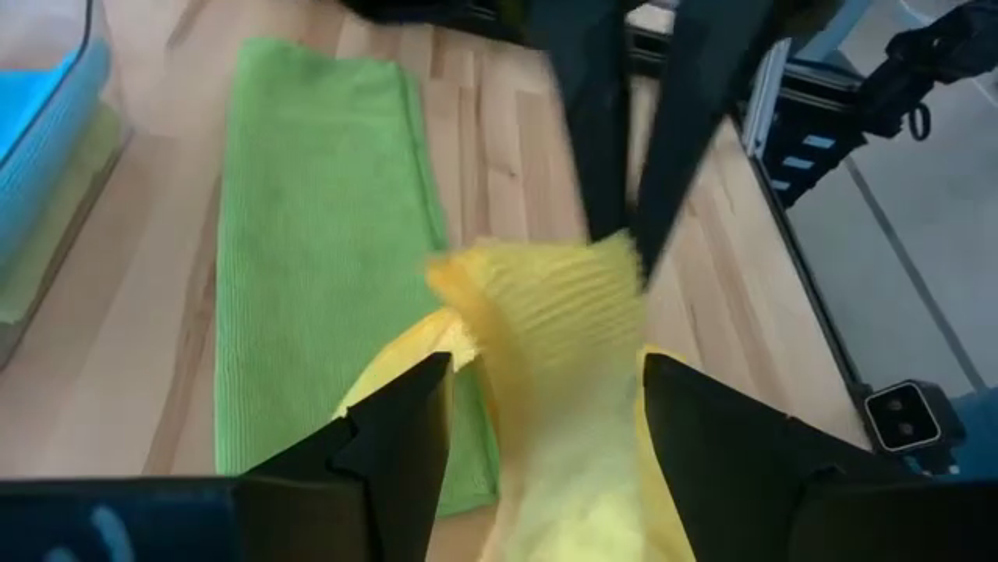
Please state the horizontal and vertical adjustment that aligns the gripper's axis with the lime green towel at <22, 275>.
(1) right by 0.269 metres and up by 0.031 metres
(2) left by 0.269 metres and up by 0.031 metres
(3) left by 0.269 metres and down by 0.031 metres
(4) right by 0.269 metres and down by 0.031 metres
3
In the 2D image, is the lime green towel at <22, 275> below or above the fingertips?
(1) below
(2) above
2
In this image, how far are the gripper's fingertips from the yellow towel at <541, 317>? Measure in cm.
1.3 centimetres.
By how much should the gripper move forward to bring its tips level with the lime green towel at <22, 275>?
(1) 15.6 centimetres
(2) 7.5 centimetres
1
